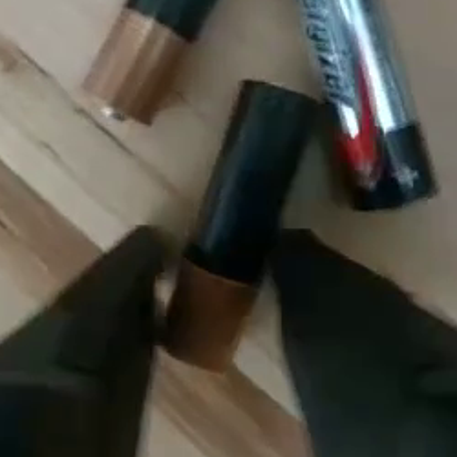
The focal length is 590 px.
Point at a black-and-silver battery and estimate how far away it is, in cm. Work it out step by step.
Location: (381, 150)
Edge pixels: (318, 69), (395, 47)
Apparent size = √((395 - 318)² + (69 - 47)²) = 80 px
Physical size ≈ 1.1 cm
Distance = focal length · physical size / apparent size = 590 · 1.1 / 80 = 8.1 cm
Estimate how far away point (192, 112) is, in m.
0.090
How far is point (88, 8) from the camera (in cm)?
9.1
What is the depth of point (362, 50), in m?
0.078
